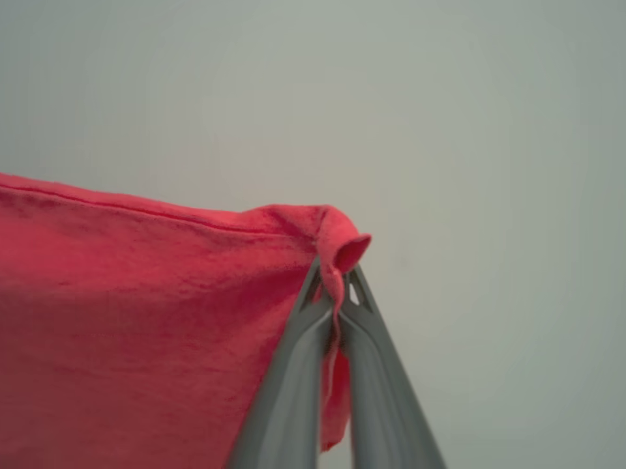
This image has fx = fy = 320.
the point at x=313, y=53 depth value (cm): 33.9
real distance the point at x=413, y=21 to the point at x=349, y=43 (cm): 7.3
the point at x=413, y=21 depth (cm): 33.5
